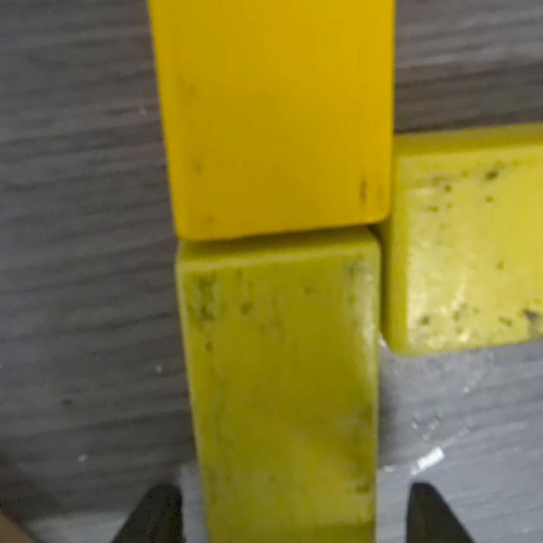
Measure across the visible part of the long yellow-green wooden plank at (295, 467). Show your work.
True size ~ 2.7 cm
Edge pixels: (201, 476), (376, 461)
Size in pixels = sqrt((376 - 201)**2 + (476 - 461)**2) = 176 px
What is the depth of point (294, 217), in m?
0.07
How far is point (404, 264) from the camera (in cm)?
7.2
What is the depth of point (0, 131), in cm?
7.4
